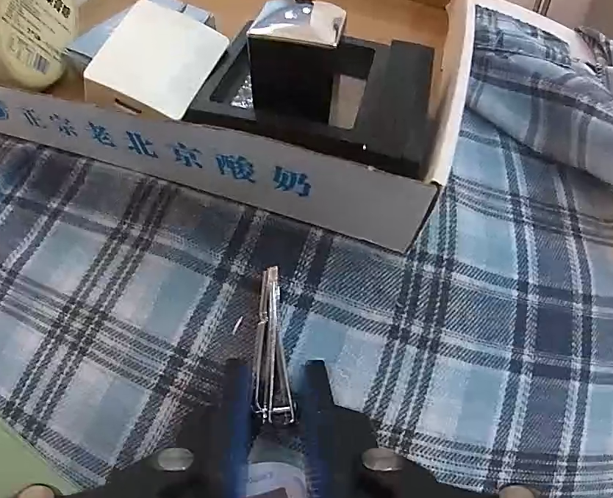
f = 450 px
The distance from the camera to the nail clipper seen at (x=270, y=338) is 132 millimeters.
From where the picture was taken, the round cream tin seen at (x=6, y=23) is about 142 millimeters away.
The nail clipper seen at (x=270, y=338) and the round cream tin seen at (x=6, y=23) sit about 169 millimeters from each other.
